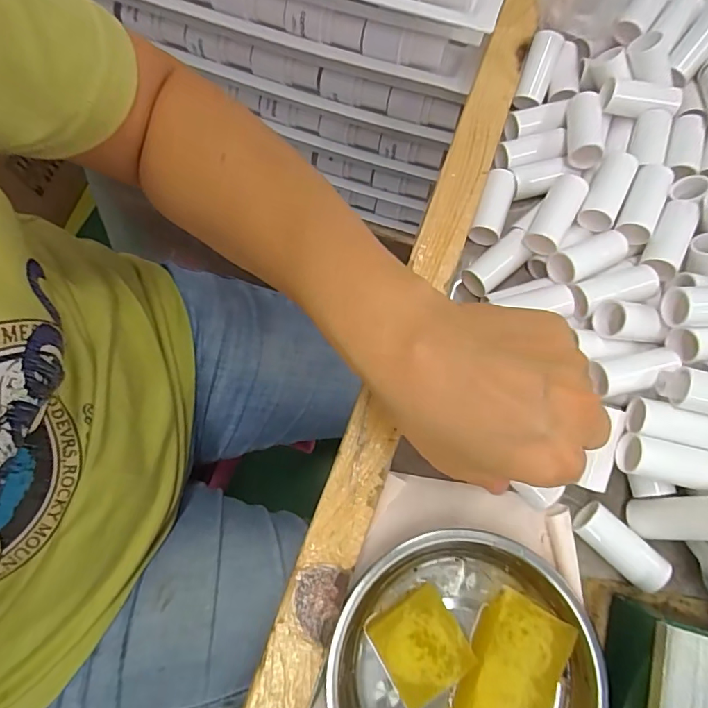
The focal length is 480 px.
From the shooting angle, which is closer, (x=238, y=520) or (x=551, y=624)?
(x=551, y=624)

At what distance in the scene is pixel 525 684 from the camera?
0.760ft

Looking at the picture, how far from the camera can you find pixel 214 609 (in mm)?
344

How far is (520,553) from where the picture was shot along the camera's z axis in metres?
0.246

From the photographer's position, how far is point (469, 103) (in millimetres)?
318

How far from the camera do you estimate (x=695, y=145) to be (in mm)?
305

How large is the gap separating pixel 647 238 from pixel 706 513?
0.157 m

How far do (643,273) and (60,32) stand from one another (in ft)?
1.031

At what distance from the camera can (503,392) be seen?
18.8 centimetres

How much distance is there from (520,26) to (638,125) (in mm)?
110

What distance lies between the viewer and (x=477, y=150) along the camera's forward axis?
0.304 m

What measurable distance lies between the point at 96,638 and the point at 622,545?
1.092 ft

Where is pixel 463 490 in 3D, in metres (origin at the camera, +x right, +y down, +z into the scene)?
(0.062, 0.077, 0.270)

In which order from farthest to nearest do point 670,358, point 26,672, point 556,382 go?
point 26,672 > point 670,358 > point 556,382

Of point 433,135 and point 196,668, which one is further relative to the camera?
point 433,135

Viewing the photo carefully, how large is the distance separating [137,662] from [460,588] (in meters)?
0.231

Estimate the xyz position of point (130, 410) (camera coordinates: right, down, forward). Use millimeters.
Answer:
(-147, 37, 319)

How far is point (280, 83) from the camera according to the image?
395mm

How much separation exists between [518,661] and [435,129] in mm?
363

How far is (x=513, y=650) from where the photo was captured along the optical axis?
0.772 feet

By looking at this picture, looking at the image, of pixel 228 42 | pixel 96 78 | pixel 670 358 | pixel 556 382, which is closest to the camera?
pixel 556 382

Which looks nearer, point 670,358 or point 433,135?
point 670,358

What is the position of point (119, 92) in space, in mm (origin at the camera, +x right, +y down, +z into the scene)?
(-115, -128, 236)
